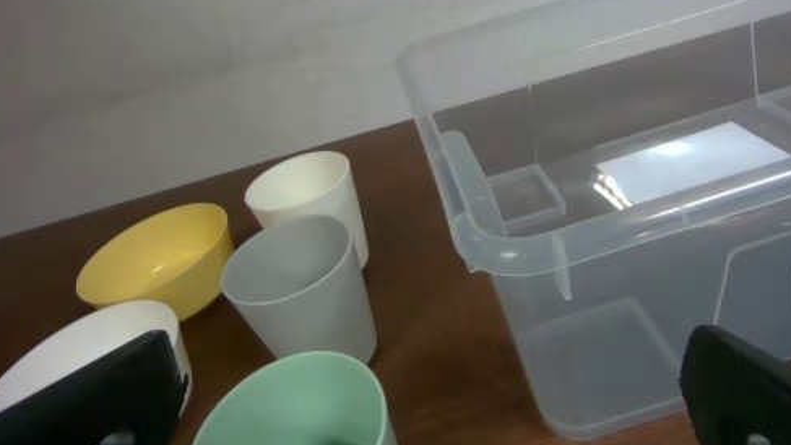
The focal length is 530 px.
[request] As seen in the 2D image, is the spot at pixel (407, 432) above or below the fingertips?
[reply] below
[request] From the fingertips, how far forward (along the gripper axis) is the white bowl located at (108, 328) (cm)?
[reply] 20.1
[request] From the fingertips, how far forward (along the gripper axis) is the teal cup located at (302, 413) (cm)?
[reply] 9.1
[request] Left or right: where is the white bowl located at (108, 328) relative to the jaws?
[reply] left
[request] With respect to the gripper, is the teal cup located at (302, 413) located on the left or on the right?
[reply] left
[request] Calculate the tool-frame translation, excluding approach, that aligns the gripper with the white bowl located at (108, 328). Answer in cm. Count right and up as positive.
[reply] -22.4, -18.1
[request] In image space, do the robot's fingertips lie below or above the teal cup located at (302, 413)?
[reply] above
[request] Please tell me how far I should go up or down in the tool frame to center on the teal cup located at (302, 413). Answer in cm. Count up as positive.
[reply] -12.7
